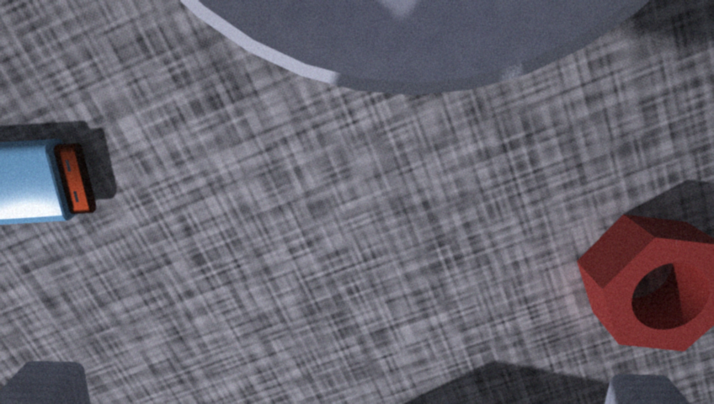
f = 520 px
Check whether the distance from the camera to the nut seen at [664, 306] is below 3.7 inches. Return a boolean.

false

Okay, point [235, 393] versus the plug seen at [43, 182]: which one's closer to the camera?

When point [235, 393] and the plug seen at [43, 182] are compared by distance to the camera, the closer is the plug seen at [43, 182].

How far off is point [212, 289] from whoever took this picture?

The scene depth at point [212, 289] is 7.3 inches.

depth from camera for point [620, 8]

The picture puts point [620, 8] at a depth of 4.8 inches.

